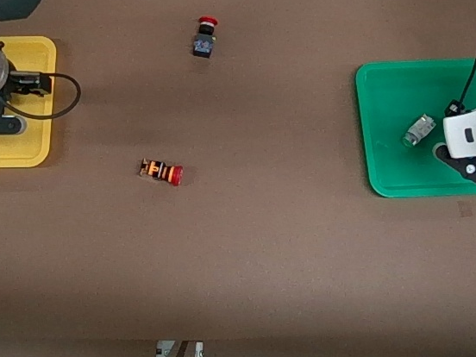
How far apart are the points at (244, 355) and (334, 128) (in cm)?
44.1
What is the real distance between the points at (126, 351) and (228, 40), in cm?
61.0
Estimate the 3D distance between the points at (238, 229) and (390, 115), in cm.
37.2
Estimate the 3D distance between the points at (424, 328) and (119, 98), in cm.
68.9
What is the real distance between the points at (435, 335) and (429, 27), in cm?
59.0
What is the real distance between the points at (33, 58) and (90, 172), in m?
0.267
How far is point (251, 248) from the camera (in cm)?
101.5
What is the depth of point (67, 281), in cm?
99.9
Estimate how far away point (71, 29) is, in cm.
115.8
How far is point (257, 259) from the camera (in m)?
1.012
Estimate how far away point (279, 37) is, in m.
1.150
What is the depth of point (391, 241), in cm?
101.8
